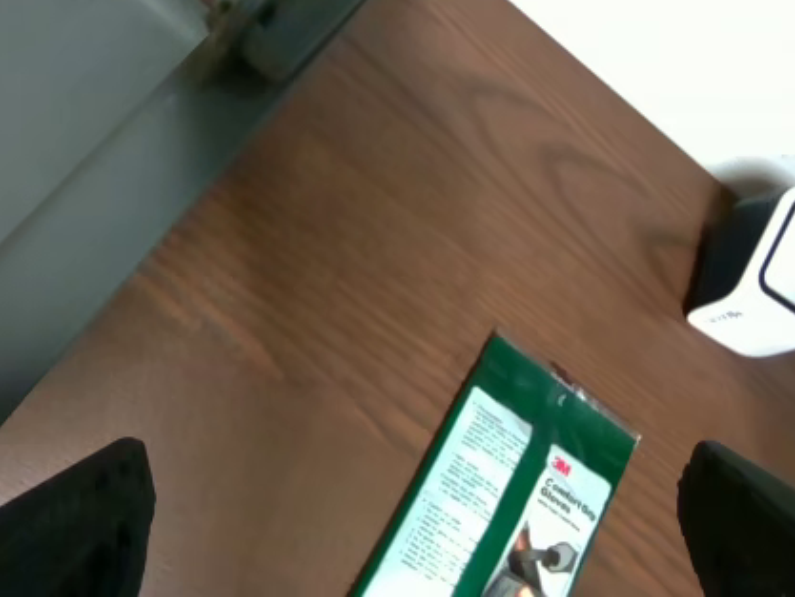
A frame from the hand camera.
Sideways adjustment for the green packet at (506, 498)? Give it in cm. I'd say 5.6 centimeters to the right.
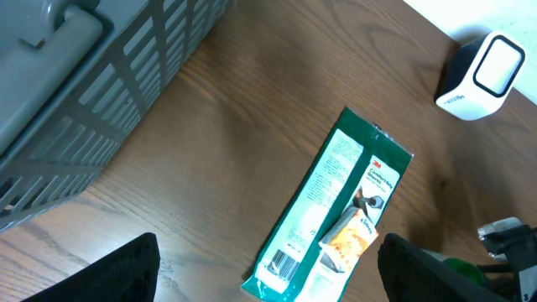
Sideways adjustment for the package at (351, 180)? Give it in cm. I'd say 11.9 centimeters to the right.
